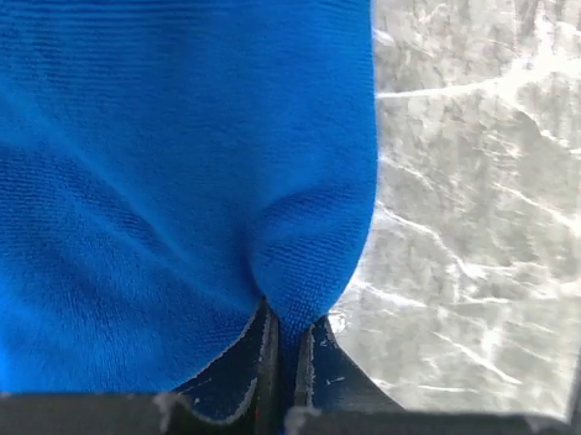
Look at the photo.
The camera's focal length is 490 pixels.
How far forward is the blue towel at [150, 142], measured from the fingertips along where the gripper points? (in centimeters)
3.7 centimeters.

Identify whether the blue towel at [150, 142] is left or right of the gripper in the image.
Left.

